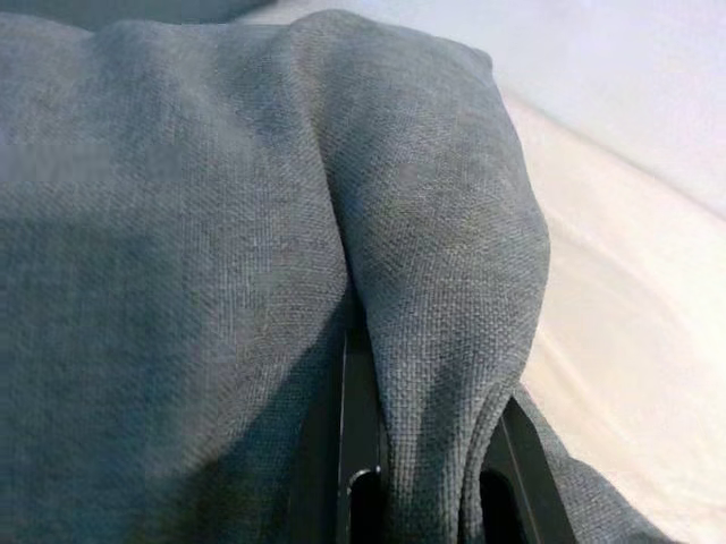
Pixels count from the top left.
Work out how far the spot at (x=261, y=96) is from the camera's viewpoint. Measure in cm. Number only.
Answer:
12.5
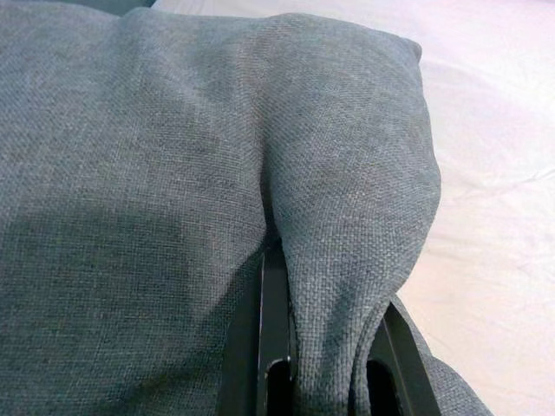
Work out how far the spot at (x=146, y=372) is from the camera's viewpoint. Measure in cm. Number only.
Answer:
8.6
